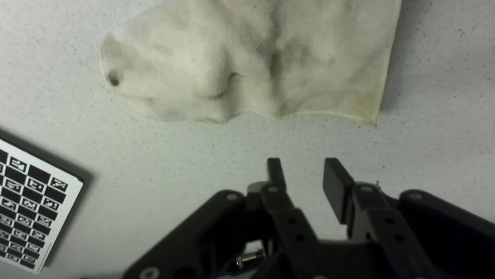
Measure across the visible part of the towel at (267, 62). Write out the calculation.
Physical size ≈ 30.6 cm
Endpoints: (100, 62), (388, 62)
Size in the image = 388 - 100 = 288 px
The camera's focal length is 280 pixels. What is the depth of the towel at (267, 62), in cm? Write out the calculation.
Distance = focal length * physical size / size in the image = 280 * 30.6 / 288 = 29.8 cm
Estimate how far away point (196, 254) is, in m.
0.090
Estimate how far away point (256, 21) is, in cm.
27.2
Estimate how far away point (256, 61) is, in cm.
29.8
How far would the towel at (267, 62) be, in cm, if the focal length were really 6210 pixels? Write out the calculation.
Distance = focal length * physical size / size in the image = 6210 * 30.6 / 288 = 659.8 cm
